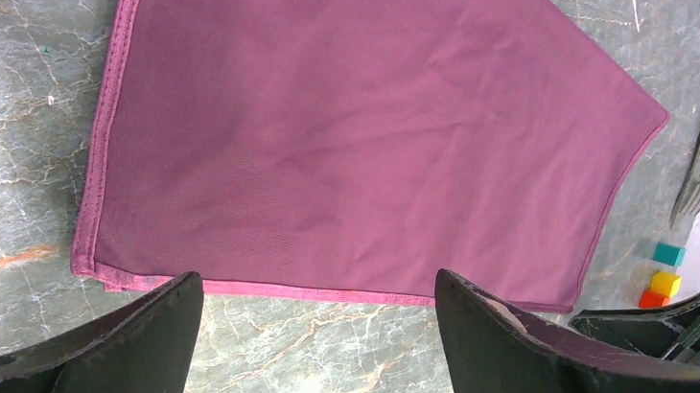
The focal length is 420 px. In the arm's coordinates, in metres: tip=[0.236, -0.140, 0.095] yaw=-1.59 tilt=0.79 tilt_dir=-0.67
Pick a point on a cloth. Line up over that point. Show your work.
Cloth: at (353, 142)
Where the gripper would land: (231, 224)
Error right in the picture ≈ 0.078 m
Error up in the picture ≈ 0.040 m
Picture right, in the arm's axes = (cos(yaw), sin(yaw)) = (cos(-1.59), sin(-1.59)) = (-0.019, -1.000)
Picture up, in the arm's axes = (-sin(yaw), cos(yaw)) = (1.000, -0.019)
Move = error right × picture right + error up × picture up = 0.078 × (-0.019, -1.000) + 0.040 × (1.000, -0.019) = (0.039, -0.079) m
Target = tip + move = (0.236, -0.140) + (0.039, -0.079) = (0.275, -0.219) m
Length of the move = √(0.039² + (-0.079)²) = 0.088 m
Lined up before moving (within 0.02 m)? 0.088 ≥ 0.02, so no
